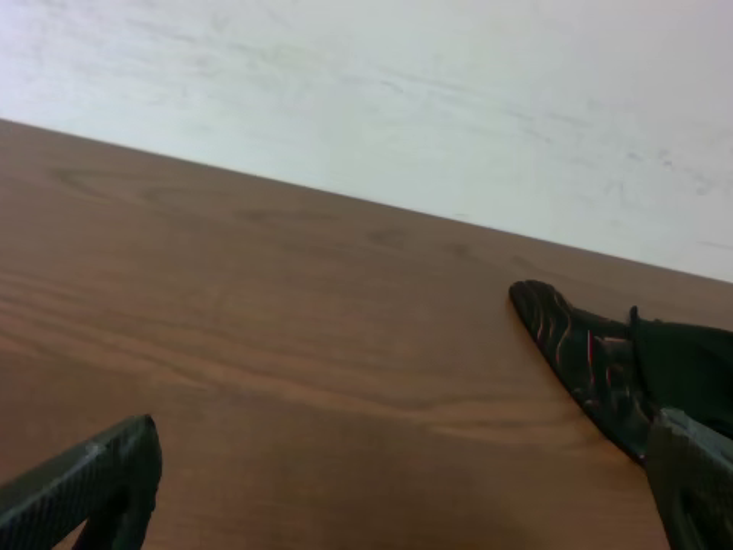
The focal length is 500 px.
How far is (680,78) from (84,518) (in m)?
0.627

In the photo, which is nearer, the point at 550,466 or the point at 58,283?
the point at 550,466

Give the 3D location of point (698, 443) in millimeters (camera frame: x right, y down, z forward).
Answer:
(54, 27, 76)

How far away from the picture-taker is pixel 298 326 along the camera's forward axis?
1.288 feet

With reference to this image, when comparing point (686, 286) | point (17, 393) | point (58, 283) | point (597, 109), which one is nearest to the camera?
point (17, 393)

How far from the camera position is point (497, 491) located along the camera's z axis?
295 mm

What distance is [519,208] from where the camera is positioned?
60.2cm

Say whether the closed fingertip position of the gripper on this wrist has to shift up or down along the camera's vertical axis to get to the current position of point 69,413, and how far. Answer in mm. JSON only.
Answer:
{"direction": "down", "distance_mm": 44}

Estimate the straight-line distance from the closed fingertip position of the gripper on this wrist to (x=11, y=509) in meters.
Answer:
0.059

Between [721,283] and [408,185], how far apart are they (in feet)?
1.431

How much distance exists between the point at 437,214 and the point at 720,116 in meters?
0.335

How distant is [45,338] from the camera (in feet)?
1.093

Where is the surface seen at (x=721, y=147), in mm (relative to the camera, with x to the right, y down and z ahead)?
(409, -147, 539)

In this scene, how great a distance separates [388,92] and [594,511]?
44.6 cm

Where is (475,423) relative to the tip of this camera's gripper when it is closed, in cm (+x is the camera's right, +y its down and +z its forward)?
(6.9, 6.8, 24.3)

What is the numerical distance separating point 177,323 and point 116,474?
30.0cm

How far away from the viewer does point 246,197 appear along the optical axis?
1.845ft

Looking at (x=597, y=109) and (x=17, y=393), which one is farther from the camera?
(x=597, y=109)

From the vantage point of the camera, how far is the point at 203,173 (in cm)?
59.4

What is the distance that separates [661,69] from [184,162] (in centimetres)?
55.1

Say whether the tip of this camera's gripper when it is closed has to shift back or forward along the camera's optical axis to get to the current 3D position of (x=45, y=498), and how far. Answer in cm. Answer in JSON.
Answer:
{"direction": "back", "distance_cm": 2.6}

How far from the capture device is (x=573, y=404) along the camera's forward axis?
0.372 m

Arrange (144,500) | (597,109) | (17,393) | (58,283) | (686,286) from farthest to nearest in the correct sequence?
(686,286)
(597,109)
(58,283)
(17,393)
(144,500)

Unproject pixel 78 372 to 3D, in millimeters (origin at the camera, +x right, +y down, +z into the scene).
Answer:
(-176, 60, 315)

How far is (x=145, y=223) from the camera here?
47.4 cm

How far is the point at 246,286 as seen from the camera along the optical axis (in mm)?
423
